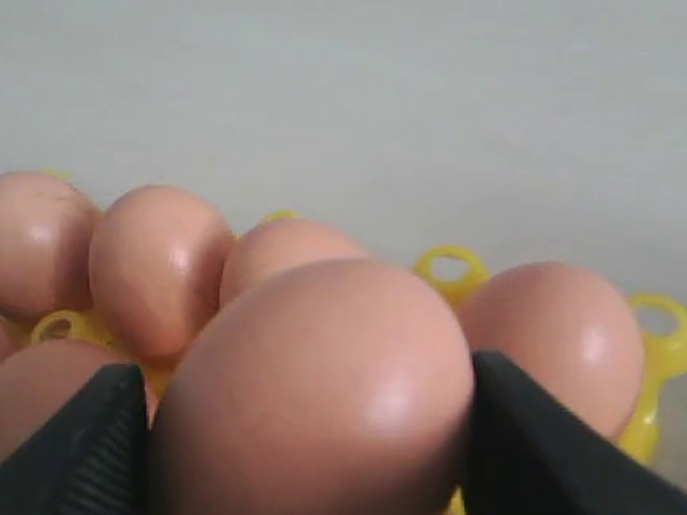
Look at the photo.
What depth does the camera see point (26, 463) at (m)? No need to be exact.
0.09 metres
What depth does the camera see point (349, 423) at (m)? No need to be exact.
0.10 metres
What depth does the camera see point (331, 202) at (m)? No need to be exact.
0.28 metres
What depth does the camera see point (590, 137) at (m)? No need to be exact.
0.27 metres
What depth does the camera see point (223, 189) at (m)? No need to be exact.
0.29 metres
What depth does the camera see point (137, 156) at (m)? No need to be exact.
0.31 metres
